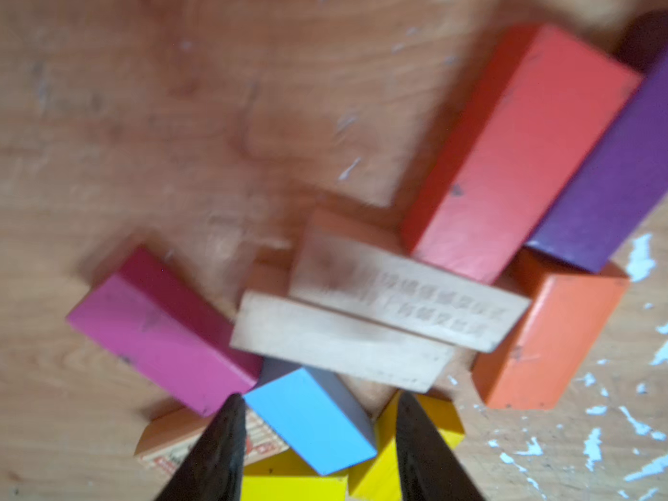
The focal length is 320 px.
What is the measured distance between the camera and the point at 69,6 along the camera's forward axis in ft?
0.236

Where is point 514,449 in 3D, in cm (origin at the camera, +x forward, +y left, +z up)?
(17.4, -9.1, -9.4)

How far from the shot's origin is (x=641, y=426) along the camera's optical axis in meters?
0.170

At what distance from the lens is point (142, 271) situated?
0.335 feet

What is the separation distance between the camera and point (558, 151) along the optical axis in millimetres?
86

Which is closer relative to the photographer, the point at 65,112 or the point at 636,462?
the point at 65,112

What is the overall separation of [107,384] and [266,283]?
9.2 cm

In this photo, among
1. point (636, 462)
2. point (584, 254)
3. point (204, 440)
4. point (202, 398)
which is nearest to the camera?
point (204, 440)

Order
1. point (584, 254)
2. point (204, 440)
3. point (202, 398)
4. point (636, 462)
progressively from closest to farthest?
point (204, 440), point (584, 254), point (202, 398), point (636, 462)

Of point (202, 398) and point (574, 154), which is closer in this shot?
point (574, 154)

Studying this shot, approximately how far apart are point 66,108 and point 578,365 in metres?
0.184

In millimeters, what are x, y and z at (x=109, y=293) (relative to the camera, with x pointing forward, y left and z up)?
(98, 70, -12)

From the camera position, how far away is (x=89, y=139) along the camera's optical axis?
0.288ft

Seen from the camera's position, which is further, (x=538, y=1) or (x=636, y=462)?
(x=636, y=462)

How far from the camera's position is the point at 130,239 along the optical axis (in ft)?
0.344

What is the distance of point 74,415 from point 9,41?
0.143 m

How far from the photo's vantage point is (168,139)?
0.292 feet

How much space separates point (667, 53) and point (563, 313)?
7.2 cm

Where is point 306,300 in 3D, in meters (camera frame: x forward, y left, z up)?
(0.107, 0.009, -0.015)

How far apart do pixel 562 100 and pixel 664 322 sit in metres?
0.112

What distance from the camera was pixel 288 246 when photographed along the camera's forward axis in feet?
0.362

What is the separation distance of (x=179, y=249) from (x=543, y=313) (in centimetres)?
12.4

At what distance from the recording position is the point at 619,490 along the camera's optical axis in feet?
0.660
